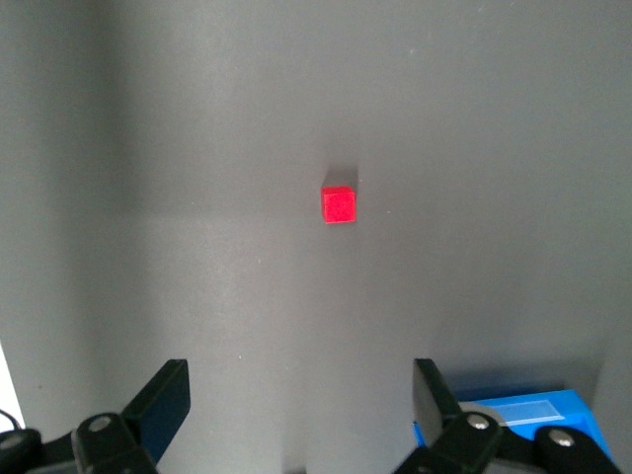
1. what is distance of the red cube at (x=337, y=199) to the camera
0.437m
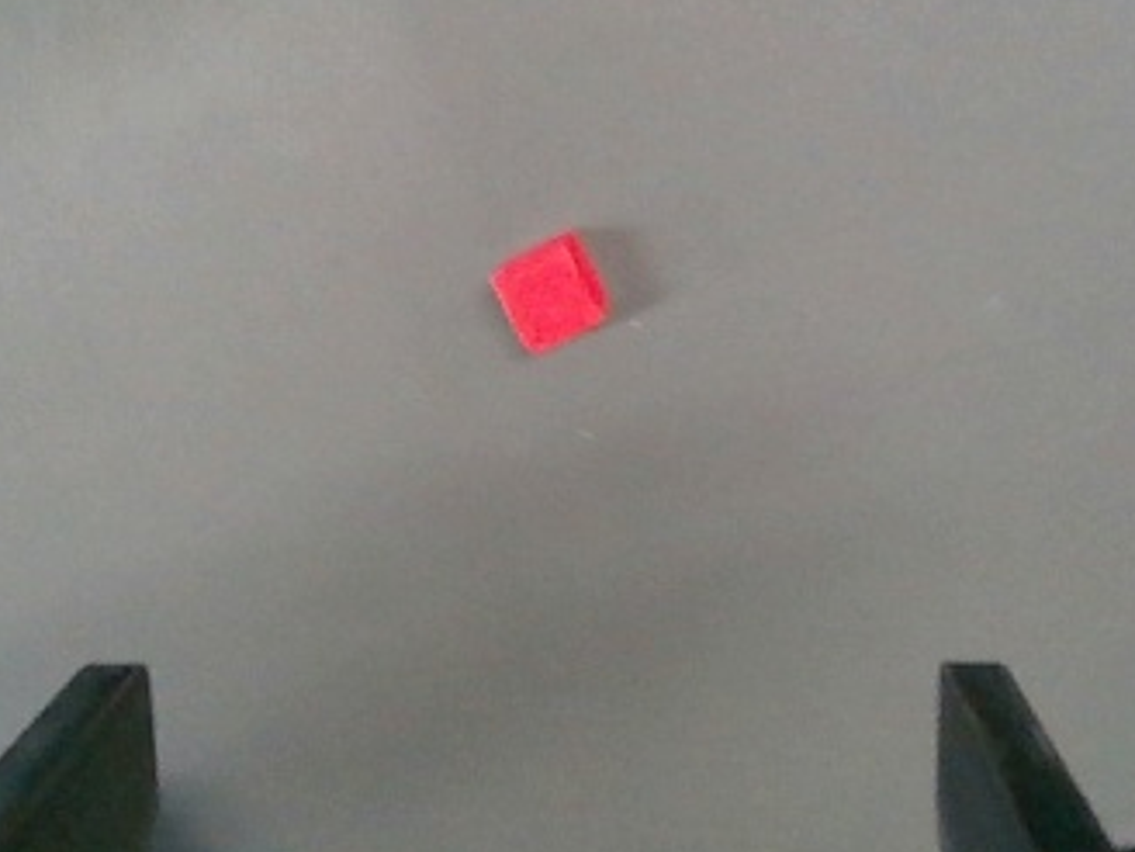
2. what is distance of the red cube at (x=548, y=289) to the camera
0.564m
